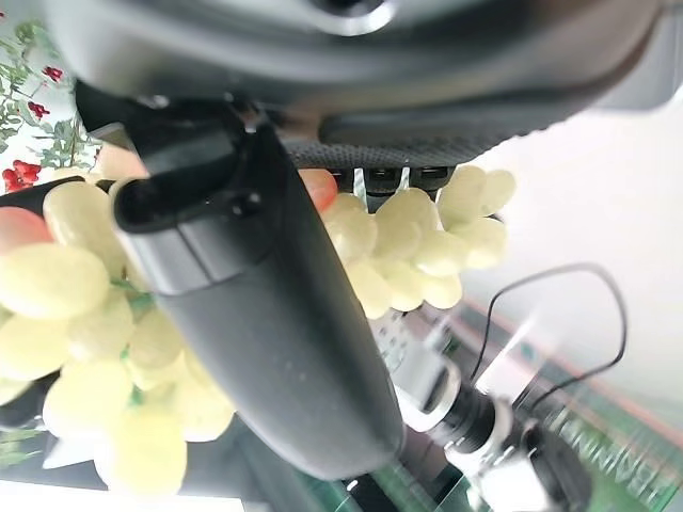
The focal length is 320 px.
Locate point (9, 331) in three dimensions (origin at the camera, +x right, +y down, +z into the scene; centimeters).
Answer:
(-9.7, 1.9, 9.2)

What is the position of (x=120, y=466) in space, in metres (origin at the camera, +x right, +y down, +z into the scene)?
(-0.070, 0.063, 0.100)

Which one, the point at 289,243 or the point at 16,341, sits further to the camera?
the point at 16,341

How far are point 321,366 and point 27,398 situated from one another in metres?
0.15

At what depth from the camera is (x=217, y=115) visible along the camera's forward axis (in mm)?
52

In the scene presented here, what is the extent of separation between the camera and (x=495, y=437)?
1.011 feet

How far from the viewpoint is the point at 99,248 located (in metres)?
0.10

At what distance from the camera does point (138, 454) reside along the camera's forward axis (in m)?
0.10

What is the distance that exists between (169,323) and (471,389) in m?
0.29

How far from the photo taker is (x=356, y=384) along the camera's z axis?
0.08 m

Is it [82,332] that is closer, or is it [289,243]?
[289,243]

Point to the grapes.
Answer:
[407, 244]

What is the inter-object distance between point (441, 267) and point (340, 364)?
77mm

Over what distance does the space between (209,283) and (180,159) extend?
2.1cm

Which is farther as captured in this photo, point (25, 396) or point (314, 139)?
point (25, 396)

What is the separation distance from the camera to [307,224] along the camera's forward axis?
0.07 meters

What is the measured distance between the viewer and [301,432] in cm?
7.7

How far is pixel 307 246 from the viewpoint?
65mm
